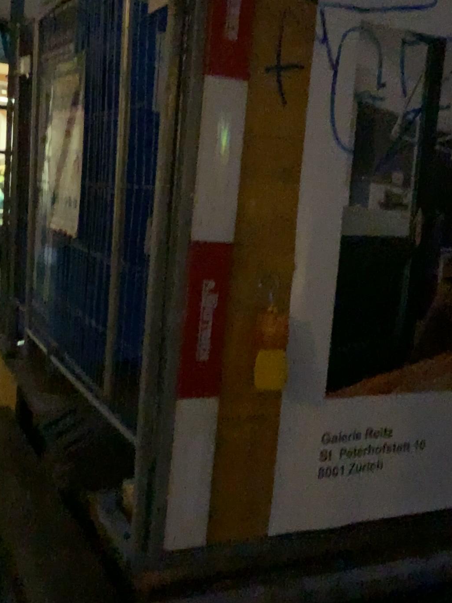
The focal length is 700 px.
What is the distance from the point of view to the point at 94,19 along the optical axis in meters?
3.02

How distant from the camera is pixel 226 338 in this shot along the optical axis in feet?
7.41

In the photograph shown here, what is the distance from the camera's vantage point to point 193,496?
2.31 m

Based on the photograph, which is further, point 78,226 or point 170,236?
point 78,226

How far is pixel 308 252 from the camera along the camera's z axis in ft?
7.61

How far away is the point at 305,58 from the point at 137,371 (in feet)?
4.18

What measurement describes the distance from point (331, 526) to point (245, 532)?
1.17 feet

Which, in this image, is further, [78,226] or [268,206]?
[78,226]

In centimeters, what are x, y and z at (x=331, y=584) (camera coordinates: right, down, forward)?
(36, 96, 247)

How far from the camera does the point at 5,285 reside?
4.75 metres

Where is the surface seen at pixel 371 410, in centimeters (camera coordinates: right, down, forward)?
(53, 39, 257)

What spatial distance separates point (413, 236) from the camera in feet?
8.26

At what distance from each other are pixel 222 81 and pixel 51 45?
2.25 m

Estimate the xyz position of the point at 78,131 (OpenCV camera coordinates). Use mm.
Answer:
(-672, -773, 3152)

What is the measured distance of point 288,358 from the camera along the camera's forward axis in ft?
7.79

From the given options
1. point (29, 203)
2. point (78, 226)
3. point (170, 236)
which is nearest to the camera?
point (170, 236)

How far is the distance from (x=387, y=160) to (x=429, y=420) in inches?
39.9

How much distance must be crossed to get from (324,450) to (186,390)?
596 mm

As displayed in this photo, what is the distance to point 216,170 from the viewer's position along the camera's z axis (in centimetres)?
213

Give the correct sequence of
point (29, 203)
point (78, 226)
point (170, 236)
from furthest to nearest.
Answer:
1. point (29, 203)
2. point (78, 226)
3. point (170, 236)

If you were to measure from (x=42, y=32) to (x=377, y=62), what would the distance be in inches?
98.1

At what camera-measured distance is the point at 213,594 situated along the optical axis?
2467 millimetres
